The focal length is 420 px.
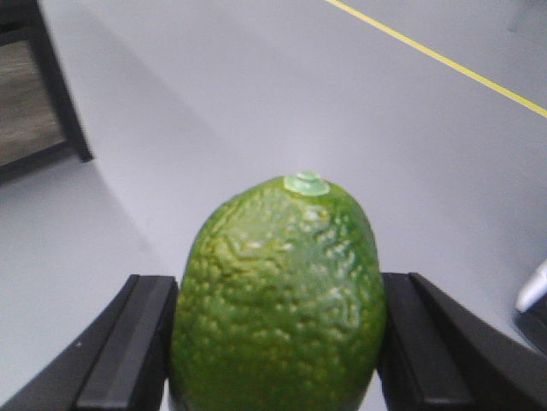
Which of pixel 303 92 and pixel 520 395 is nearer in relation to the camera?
pixel 520 395

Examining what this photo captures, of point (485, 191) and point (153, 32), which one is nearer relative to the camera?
point (485, 191)

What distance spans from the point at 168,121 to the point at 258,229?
1.79 metres

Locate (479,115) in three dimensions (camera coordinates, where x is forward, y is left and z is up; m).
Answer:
(2.047, -0.993, 0.371)

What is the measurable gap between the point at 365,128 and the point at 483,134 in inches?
21.39

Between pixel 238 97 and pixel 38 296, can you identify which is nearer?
pixel 38 296

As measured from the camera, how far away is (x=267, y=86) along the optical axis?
2072mm

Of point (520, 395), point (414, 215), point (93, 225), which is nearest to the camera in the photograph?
point (520, 395)

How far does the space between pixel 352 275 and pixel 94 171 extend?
5.329 feet

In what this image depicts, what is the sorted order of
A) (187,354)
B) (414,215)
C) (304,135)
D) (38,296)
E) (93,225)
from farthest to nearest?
(304,135), (414,215), (93,225), (38,296), (187,354)

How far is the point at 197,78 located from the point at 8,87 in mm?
929

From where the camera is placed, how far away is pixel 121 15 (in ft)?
8.01

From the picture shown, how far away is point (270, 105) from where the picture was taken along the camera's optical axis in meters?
1.96

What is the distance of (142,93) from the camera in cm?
193.7

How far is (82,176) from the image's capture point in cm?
155.2

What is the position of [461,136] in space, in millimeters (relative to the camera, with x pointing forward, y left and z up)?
(1923, -852, 252)

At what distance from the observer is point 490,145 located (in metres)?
1.89

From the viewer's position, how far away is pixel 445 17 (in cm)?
279.8

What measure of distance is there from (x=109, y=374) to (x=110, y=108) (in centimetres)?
192.0

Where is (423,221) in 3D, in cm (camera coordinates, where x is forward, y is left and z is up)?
(156.0, -55.4, -10.8)

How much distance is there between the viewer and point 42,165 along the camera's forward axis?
1.56 metres

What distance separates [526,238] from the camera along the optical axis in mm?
1535

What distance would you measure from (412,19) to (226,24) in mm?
1209
